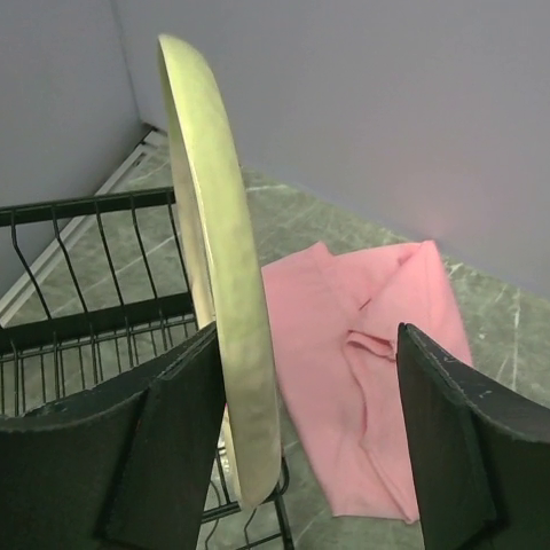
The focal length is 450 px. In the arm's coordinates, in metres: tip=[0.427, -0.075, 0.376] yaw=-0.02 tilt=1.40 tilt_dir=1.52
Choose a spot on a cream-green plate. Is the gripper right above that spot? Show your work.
Cream-green plate: at (214, 229)
Where the gripper would land: (255, 464)
Error right in the image ≈ -0.034 m
Error up in the image ≈ 0.009 m
Image right, in the arm's axes = (cos(yaw), sin(yaw)) = (cos(-0.02), sin(-0.02)) = (1.000, -0.020)
Image up, in the arm's axes = (-sin(yaw), cos(yaw)) = (0.020, 1.000)
Move = error right × image right + error up × image up = -0.034 × (1.000, -0.020) + 0.009 × (0.020, 1.000) = (-0.034, 0.010) m
New position = tip + move = (0.427, -0.075) + (-0.034, 0.010) = (0.393, -0.065) m
Distance to move = √((-0.034)² + 0.010²) = 0.035 m
Lined up (within 0.02 m)? 0.035 ≥ 0.02, so no
